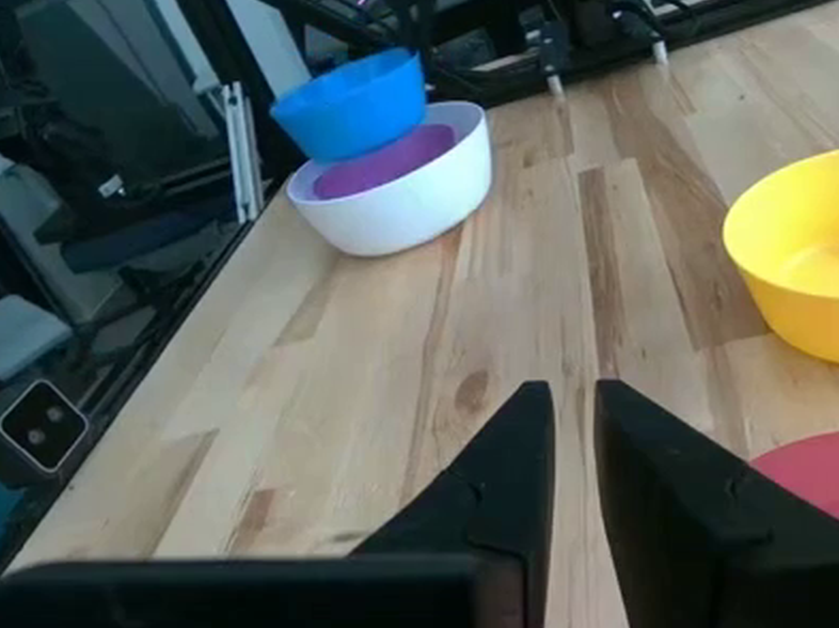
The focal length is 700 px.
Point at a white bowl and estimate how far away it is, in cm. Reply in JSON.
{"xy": [389, 218], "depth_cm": 48.8}
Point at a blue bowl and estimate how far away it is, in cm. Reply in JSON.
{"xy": [353, 112], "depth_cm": 47.2}
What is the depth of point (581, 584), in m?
0.246
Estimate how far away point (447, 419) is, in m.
0.342
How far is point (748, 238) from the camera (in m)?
0.327
